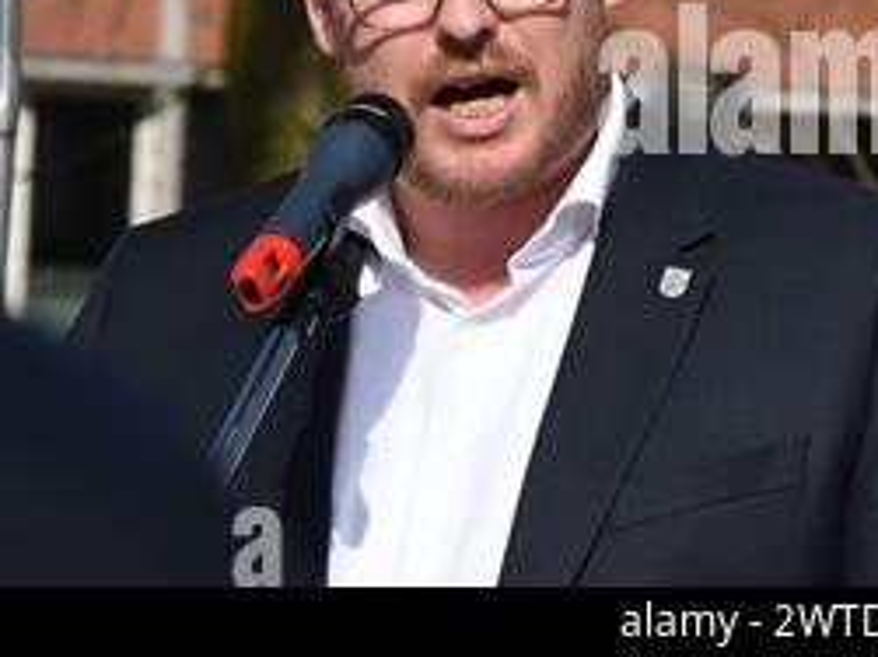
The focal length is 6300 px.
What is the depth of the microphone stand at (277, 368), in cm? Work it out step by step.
Edge pixels: (349, 240), (209, 463)
Actual size: about 19.7 cm
Apparent size = sqrt((349 - 209)^2 + (463 - 240)^2) = 263 px
Depth = focal length * actual size / apparent size = 6300 * 19.7 / 263 = 471.9 cm
